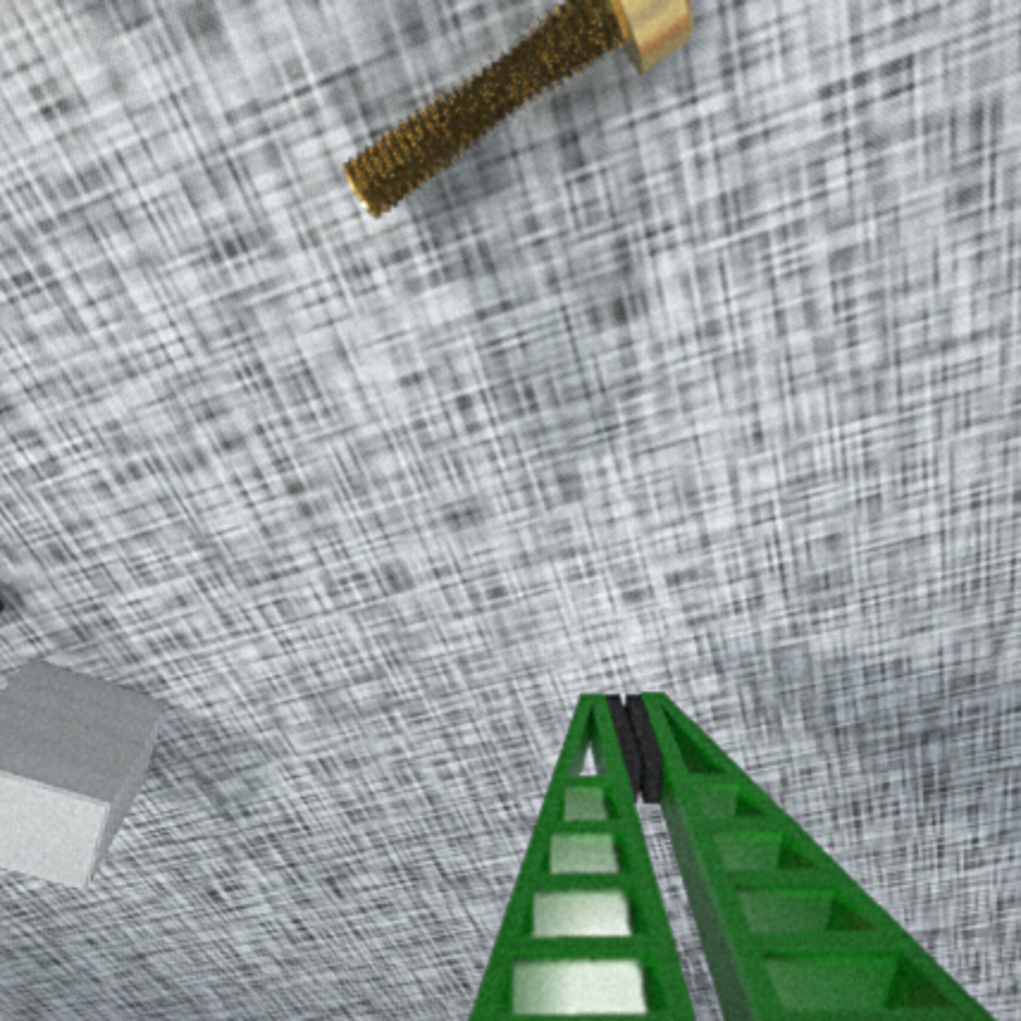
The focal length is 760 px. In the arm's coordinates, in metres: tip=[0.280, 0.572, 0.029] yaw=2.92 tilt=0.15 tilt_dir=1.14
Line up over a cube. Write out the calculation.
Cube: at (48, 774)
Where the gripper would land: (599, 595)
Gap right in the picture ≈ -0.097 m
Gap up in the picture ≈ -0.022 m
Picture right, in the arm's axes = (cos(yaw), sin(yaw)) = (cos(2.92), sin(2.92)) = (-0.976, 0.220)
Picture up, in the arm's axes = (-sin(yaw), cos(yaw)) = (-0.220, -0.976)
Move = gap right * picture right + gap up * picture up = -0.097 * (-0.976, 0.220) + (-0.022) * (-0.220, -0.976) = (0.100, 0.000) m
Goal = tip + move = (0.280, 0.572) + (0.100, 0.000) = (0.380, 0.572) m
Length of the move = sqrt(0.100^2 + 0.000^2) = 0.100 m
Lined up before moving (within 0.02 m)? 0.100 >= 0.02, so no
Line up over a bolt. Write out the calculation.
Bolt: at (509, 87)
Where the gripper would land: (599, 595)
Gap right in the picture ≈ -0.018 m
Gap up in the picture ≈ 0.078 m
Picture right, in the arm's axes = (cos(yaw), sin(yaw)) = (cos(2.92), sin(2.92)) = (-0.976, 0.220)
Picture up, in the arm's axes = (-sin(yaw), cos(yaw)) = (-0.220, -0.976)
Move = gap right * picture right + gap up * picture up = -0.018 * (-0.976, 0.220) + 0.078 * (-0.220, -0.976) = (0.000, -0.080) m
Goal = tip + move = (0.280, 0.572) + (0.000, -0.080) = (0.280, 0.492) m
Length of the move = sqrt(0.000^2 + (-0.080)^2) = 0.080 m
Lined up before moving (within 0.02 m)? 0.080 >= 0.02, so no
